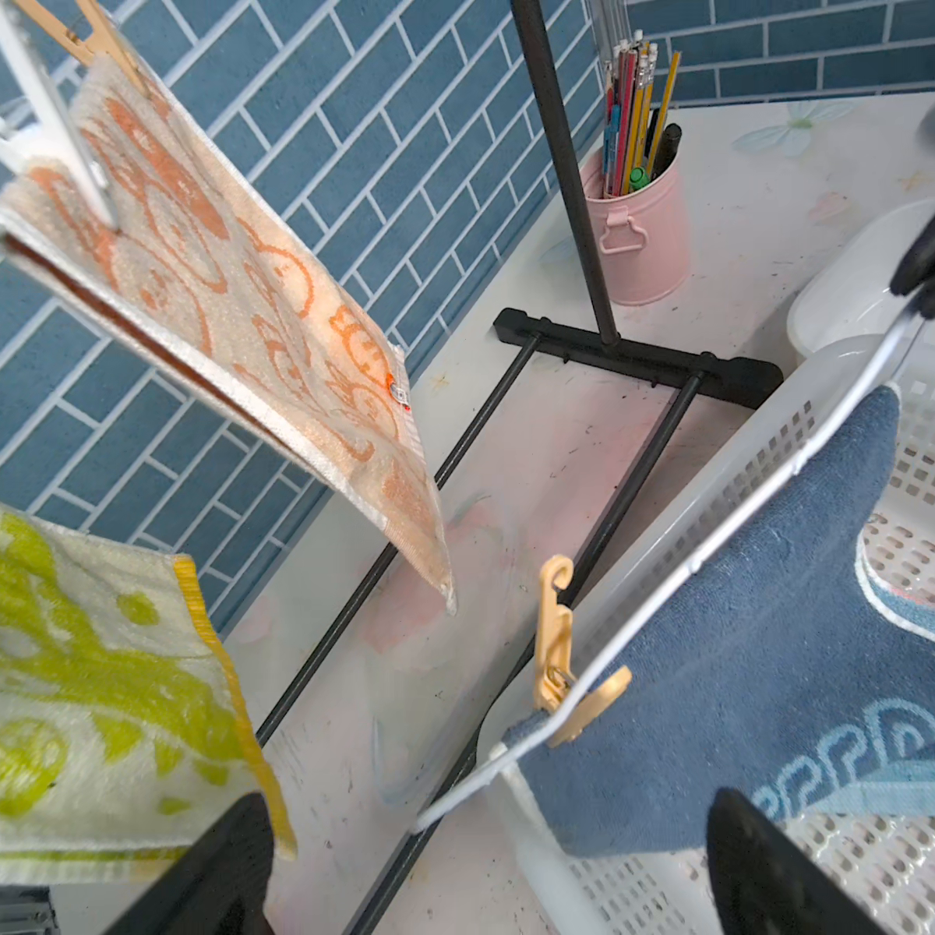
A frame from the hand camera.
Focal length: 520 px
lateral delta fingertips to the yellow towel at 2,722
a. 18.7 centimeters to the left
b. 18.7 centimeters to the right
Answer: a.
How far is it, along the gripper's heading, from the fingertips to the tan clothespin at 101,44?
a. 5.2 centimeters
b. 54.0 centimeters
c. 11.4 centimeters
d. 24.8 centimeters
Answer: d.
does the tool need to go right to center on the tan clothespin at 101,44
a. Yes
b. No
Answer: b.
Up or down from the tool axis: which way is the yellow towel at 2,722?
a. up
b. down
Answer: b.
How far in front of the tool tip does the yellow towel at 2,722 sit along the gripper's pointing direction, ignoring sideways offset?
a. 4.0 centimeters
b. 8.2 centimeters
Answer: b.
